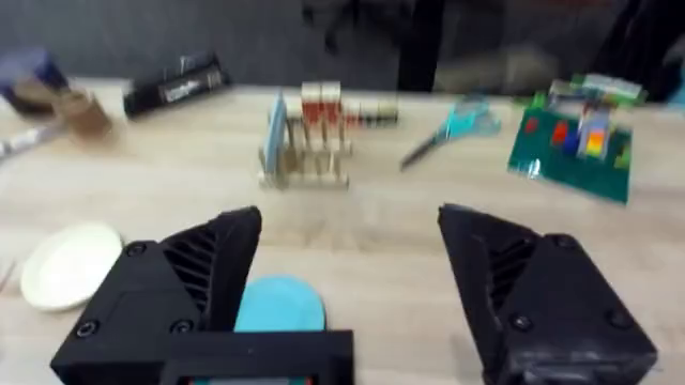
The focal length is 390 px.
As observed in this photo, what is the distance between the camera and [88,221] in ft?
1.730

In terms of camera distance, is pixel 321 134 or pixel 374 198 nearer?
pixel 374 198

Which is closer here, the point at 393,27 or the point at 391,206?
the point at 391,206

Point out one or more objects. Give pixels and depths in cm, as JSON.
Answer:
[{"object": "teal-blue plate", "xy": [280, 305], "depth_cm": 44.6}]

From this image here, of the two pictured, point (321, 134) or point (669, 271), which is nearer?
point (669, 271)

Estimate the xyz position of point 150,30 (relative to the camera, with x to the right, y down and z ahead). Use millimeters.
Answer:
(-1242, -991, 2471)

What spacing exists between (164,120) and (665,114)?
32.49 inches

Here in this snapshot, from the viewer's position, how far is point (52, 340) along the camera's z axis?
1.420ft

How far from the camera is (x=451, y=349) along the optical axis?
420mm

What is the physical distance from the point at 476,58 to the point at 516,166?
1696mm

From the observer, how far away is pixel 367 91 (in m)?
2.149

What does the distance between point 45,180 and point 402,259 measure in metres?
0.530

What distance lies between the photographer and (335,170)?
1.866 ft

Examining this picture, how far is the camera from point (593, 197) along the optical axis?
0.538 m

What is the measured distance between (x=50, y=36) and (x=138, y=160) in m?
2.628

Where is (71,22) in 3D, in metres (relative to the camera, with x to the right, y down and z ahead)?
(-1.739, -1.037, 2.464)

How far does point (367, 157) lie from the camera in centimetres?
59.1

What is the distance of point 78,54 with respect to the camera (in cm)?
249.0
